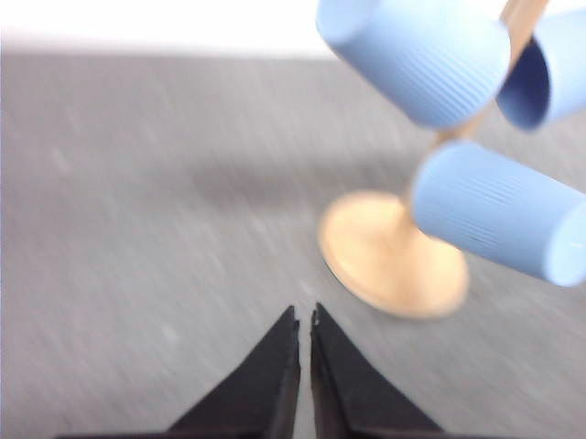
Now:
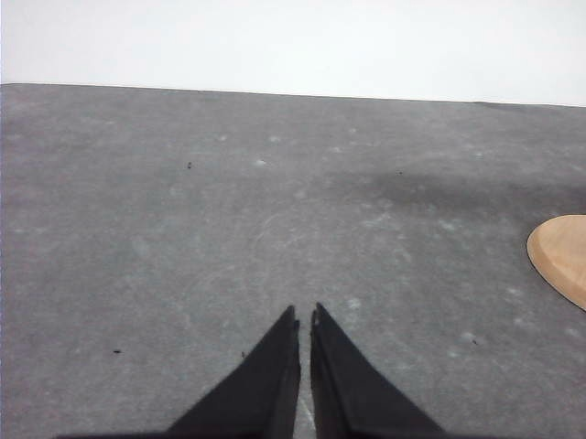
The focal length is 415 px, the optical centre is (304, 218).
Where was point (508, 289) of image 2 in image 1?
[304, 286]
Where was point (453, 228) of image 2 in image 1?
[264, 227]
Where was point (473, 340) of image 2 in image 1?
hidden
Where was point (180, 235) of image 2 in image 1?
out of view
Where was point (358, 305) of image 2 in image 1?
[175, 335]
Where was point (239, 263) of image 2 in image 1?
[49, 314]
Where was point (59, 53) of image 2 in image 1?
out of view
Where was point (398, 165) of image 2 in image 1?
[215, 155]
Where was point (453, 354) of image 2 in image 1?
hidden
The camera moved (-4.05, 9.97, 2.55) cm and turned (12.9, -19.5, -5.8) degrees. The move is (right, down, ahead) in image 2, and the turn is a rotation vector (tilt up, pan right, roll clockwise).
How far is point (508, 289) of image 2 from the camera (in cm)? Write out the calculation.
Match in image 1: (304, 286)
Lens distortion: small
Without the rotation = (304, 286) rotated by (-12.9, 19.5, 5.8) degrees = (443, 403)
Shift in y = 403 − 289 = 114 px
Pixels from centre = 403 − 218 = 185 px
Depth = (focal length × move down − pixels from centre × move ahead) / shift = (415 × 9.97 − 185 × 2.55) / 114 = (4137.55 − 471.75) / 114 = 3665.8 / 114 = 32.2 cm
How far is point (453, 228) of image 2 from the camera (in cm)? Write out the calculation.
Match in image 1: (264, 227)
Lens distortion: small
Without the rotation = (264, 227) rotated by (-12.9, 19.5, 5.8) degrees = (403, 328)
Shift in y = 328 − 228 = 100 px
Pixels from centre = 328 − 218 = 110 px
Depth = (focal length × move down − pixels from centre × move ahead) / shift = (415 × 9.97 − 110 × 2.55) / 100 = (4137.55 − 280.5) / 100 = 3857.05 / 100 = 38.6 cm
